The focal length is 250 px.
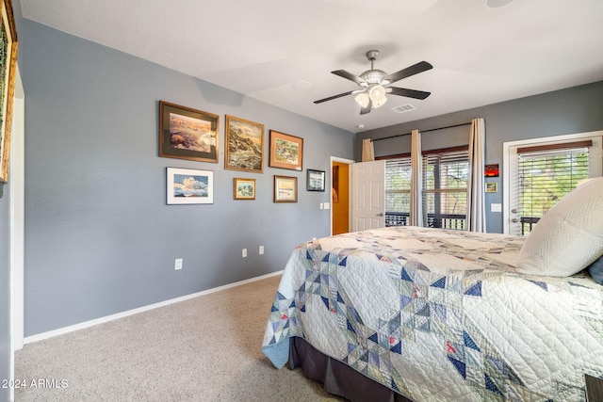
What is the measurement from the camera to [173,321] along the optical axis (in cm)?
246

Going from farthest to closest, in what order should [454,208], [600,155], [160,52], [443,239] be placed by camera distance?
1. [454,208]
2. [600,155]
3. [160,52]
4. [443,239]

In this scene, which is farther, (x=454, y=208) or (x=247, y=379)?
(x=454, y=208)

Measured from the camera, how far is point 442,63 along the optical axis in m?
2.72

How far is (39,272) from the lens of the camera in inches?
84.2

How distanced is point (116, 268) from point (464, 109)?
5163 mm

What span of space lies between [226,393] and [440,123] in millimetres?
4663

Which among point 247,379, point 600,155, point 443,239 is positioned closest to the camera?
point 247,379

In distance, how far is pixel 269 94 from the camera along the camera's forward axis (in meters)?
3.57

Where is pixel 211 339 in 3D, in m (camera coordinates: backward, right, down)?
(-2.13, -0.76, 1.16)

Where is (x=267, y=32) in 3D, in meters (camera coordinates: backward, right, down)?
(-2.26, -0.31, -1.50)

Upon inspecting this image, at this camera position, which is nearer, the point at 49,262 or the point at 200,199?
the point at 49,262

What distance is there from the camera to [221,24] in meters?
2.17

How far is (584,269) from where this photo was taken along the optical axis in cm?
109

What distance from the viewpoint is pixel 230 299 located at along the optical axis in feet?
9.84

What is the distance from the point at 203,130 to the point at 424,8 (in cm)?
254

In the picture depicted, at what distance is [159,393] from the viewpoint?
1542 mm

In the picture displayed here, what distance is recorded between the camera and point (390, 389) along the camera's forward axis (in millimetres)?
1272

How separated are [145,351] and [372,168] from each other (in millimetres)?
4472

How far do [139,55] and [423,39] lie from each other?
2799 millimetres

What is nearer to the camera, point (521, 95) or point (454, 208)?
point (521, 95)

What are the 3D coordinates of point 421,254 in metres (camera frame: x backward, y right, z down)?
(-1.50, 0.71, 0.32)

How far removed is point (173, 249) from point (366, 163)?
3827mm
